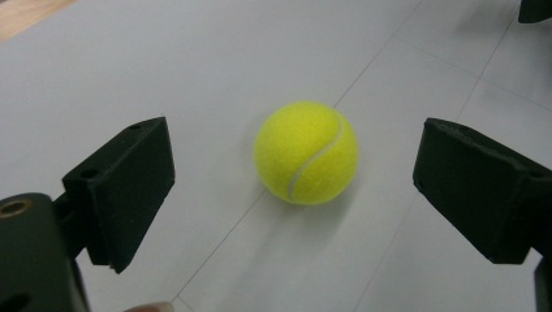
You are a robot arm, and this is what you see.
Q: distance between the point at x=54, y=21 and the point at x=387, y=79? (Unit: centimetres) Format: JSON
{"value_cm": 34.4}

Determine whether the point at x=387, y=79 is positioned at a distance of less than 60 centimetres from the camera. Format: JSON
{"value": true}

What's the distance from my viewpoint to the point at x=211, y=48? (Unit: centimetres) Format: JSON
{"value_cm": 27.6}

